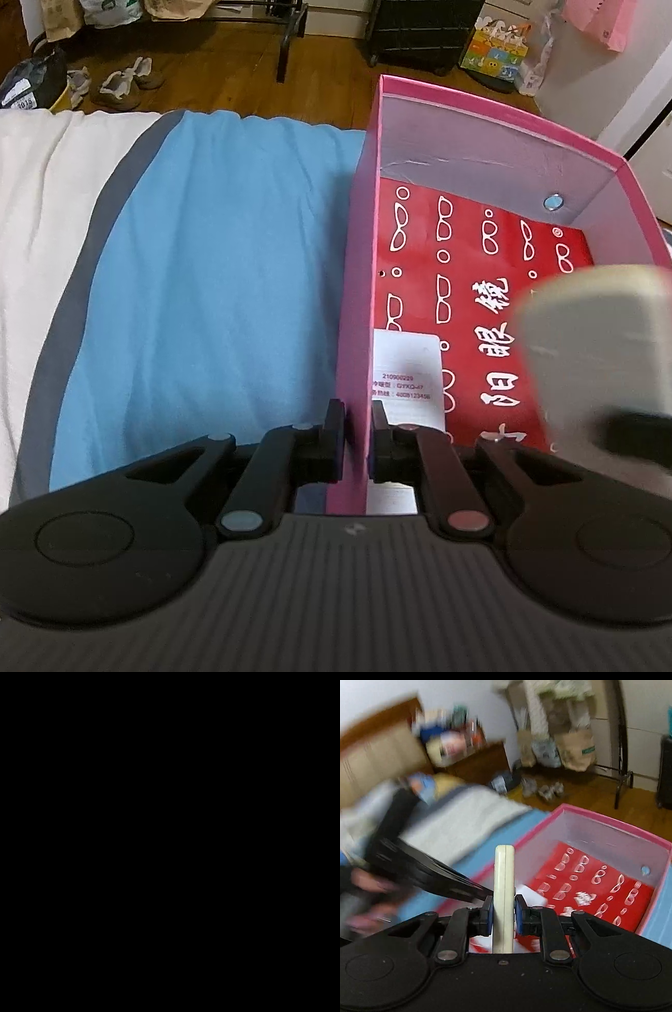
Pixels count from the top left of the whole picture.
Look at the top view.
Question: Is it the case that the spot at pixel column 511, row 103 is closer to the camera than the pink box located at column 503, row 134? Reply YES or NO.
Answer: NO.

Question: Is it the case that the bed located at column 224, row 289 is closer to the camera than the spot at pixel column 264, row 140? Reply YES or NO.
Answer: YES.

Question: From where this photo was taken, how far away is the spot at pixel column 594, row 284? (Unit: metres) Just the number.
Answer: 0.099

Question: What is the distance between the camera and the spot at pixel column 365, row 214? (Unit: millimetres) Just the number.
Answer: 181

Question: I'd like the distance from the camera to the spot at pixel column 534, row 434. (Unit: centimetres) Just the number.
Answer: 21.1

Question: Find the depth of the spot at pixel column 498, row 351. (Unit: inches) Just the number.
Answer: 9.2

